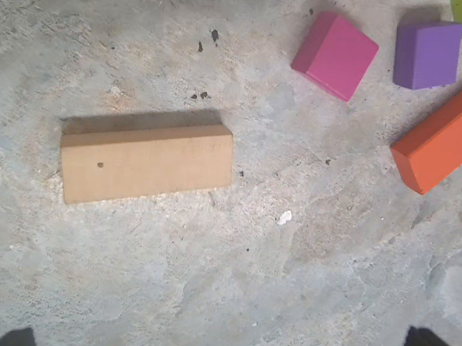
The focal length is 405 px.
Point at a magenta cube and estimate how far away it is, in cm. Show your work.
Position in the image: (334, 56)
Edge pixels: (305, 37), (366, 71)
Size in the image = √((366 − 305)² + (71 − 37)²) = 70 px
Physical size ≈ 3.4 cm
Depth = focal length × physical size / size in the image = 405 × 3.4 / 70 = 19.7 cm
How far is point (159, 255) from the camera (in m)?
0.208
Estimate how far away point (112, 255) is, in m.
0.200
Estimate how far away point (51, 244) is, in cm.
18.9
